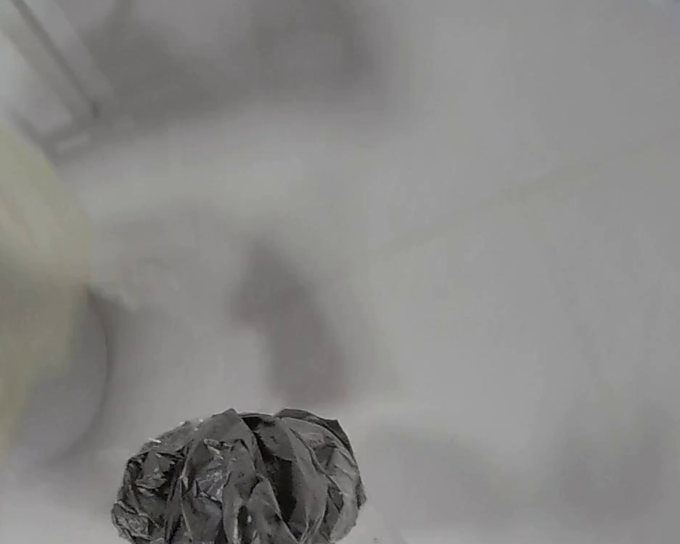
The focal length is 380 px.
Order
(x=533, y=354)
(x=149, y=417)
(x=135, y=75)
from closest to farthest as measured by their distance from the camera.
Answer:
(x=149, y=417)
(x=533, y=354)
(x=135, y=75)

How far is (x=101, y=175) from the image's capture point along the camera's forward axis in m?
0.339

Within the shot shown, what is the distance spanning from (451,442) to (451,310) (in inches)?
4.34

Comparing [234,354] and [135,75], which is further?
[135,75]

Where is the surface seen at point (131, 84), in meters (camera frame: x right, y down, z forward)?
(-0.217, -0.224, 0.378)

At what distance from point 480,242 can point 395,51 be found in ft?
0.764

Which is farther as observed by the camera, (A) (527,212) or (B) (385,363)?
(A) (527,212)

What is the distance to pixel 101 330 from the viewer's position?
0.959 ft

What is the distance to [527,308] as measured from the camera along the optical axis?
33.5 cm

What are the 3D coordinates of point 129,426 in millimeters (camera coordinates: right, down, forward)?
(-178, 125, 267)

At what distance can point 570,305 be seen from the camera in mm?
342

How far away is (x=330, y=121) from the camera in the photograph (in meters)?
0.374

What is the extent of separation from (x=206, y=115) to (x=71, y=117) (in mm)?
164

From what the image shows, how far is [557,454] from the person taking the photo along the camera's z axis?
0.298 m

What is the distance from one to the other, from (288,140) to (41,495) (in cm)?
41.5

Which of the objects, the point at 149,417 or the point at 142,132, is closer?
the point at 149,417

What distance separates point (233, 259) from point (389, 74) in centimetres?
25.8

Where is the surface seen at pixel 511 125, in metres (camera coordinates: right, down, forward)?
(0.182, -0.159, 0.397)

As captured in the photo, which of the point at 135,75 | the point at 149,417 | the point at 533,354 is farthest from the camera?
the point at 135,75

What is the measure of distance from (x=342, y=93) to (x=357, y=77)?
2.9 centimetres

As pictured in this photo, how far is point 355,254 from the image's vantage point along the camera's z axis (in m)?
0.332

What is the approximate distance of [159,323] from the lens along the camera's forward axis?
0.977ft

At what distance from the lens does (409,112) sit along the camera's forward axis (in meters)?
0.386
